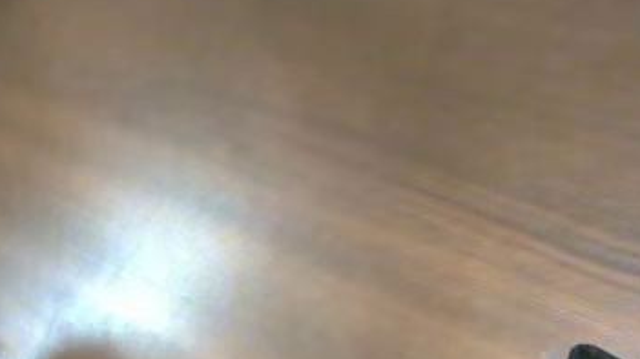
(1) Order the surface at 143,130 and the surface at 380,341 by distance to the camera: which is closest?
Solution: That's the surface at 380,341.
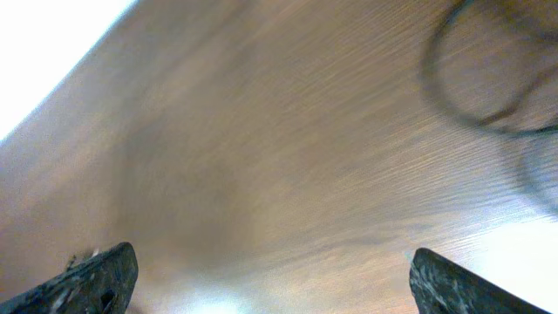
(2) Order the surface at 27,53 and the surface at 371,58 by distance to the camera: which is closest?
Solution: That's the surface at 371,58.
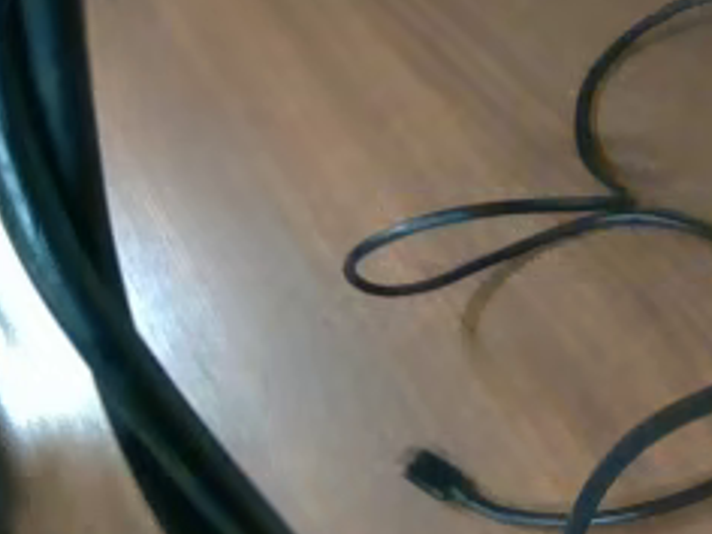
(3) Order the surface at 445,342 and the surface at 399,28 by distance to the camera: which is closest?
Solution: That's the surface at 445,342.
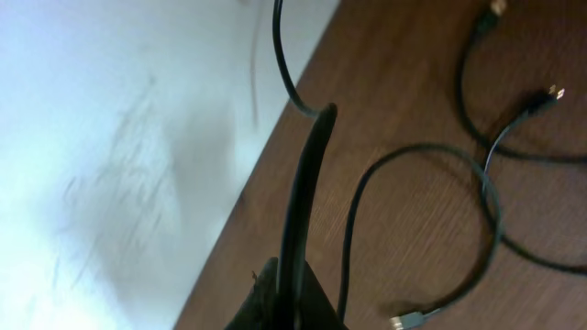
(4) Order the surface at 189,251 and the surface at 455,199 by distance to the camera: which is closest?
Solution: That's the surface at 455,199.
